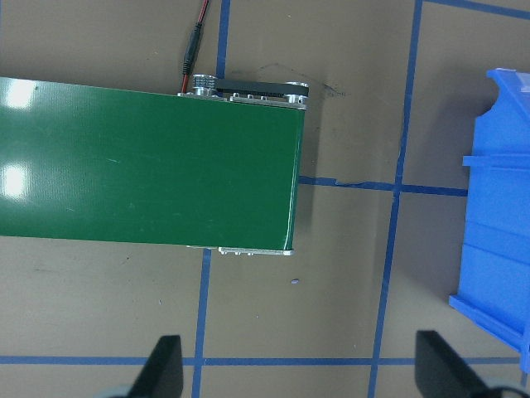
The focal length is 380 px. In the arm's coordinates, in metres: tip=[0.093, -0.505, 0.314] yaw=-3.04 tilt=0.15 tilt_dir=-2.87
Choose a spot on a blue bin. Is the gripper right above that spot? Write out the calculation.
Blue bin: at (492, 298)
Where the gripper would land: (244, 240)
Gap right in the image: about 0.298 m
Gap up in the image: about -0.085 m
Image right, in the arm's axes = (cos(yaw), sin(yaw)) = (cos(-3.04), sin(-3.04)) = (-0.995, -0.101)
Image up, in the arm's axes = (-sin(yaw), cos(yaw)) = (0.101, -0.995)
Move = gap right * image right + gap up * image up = 0.298 * (-0.995, -0.101) + (-0.085) * (0.101, -0.995) = (-0.305, 0.054) m
New position = tip + move = (0.093, -0.505) + (-0.305, 0.054) = (-0.212, -0.451) m
Length of the move = sqrt((-0.305)^2 + 0.054^2) = 0.310 m
Lined up (within 0.02 m)? 0.310 >= 0.02, so no
